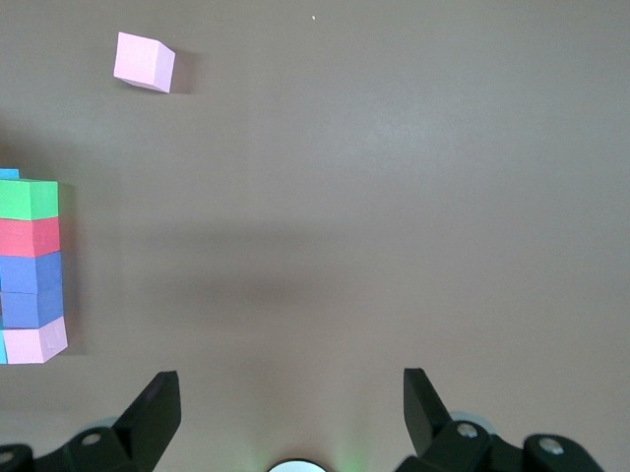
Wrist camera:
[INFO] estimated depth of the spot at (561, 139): 0.602 m
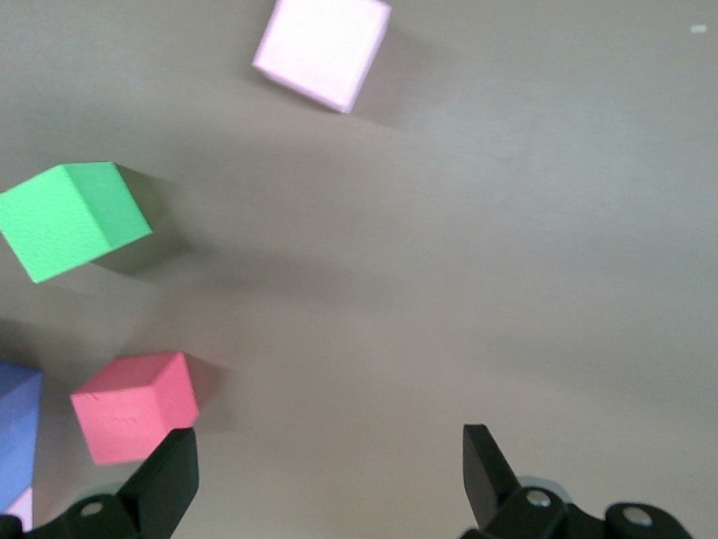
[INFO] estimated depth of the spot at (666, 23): 0.317 m
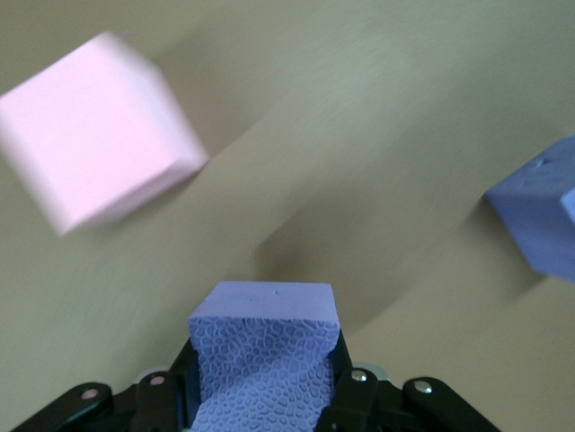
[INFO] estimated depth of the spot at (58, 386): 0.234 m
